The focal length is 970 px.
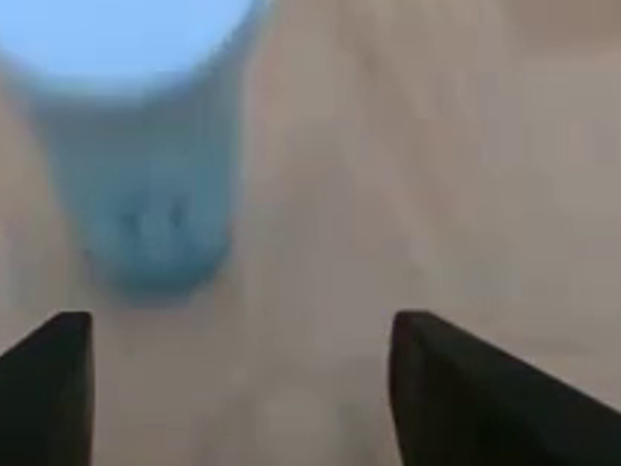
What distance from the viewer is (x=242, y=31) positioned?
7.9cm

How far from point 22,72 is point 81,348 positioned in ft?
0.10

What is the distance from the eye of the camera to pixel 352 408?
0.13 meters

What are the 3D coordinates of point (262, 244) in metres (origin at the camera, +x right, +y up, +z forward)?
(-0.007, -0.002, 0.136)

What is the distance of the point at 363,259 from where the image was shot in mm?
137

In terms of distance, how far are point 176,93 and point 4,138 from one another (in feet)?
0.23

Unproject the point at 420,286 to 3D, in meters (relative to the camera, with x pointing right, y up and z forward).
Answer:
(0.014, -0.007, 0.136)

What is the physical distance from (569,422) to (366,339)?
5.3 centimetres

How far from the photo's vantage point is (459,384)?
0.09 meters

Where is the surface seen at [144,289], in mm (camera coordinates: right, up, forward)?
(-23, -8, 132)

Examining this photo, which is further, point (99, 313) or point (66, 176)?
point (99, 313)

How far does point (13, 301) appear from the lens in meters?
0.13

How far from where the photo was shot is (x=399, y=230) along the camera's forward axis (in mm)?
139

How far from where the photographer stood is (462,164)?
0.472 feet

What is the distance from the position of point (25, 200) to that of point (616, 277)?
0.271 feet

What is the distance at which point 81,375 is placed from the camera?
0.09 metres

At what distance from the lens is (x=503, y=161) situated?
0.14m
